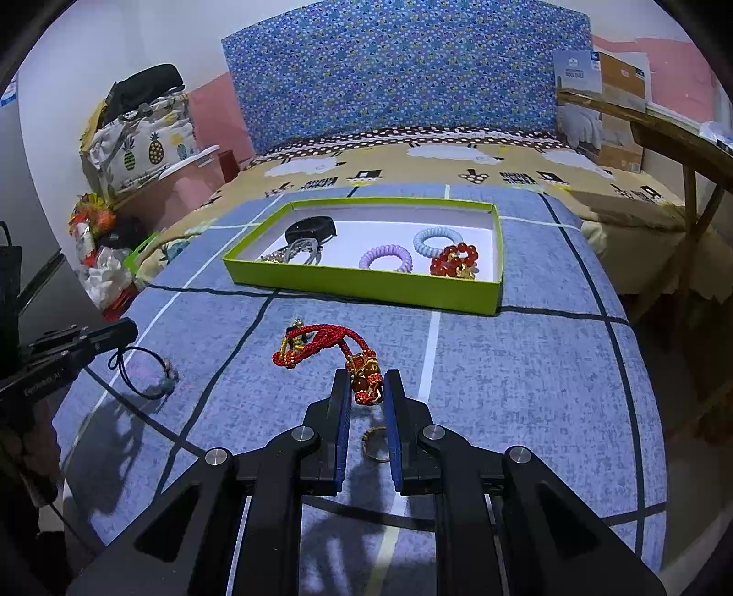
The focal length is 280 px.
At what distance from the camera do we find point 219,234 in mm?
428

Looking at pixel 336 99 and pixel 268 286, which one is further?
pixel 336 99

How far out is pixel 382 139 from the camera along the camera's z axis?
1.115 metres

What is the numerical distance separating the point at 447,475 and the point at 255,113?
1722mm

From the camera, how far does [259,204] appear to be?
0.497 meters

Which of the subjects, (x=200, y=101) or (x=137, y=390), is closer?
(x=137, y=390)

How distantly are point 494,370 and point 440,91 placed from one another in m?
1.401

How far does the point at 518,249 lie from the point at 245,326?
284 mm

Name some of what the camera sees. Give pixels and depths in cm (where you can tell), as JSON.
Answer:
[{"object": "small ring", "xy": [376, 445]}, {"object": "red cord bracelet", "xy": [316, 346]}, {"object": "thin black cord bracelet", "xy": [142, 374]}, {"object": "green box", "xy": [367, 287], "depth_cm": 23.1}, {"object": "red bead bracelet", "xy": [454, 262]}]

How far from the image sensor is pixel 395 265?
0.272 metres

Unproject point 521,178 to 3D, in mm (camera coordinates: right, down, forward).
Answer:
(420, -347, 613)

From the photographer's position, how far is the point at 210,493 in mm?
51

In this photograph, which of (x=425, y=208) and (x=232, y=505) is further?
(x=425, y=208)

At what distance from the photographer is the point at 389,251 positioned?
283mm

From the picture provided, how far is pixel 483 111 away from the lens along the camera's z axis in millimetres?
1046

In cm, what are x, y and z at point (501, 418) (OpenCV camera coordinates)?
(8.3, 6.7, 14.7)

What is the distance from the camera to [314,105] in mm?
1164

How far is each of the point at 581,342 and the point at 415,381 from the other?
0.444 feet
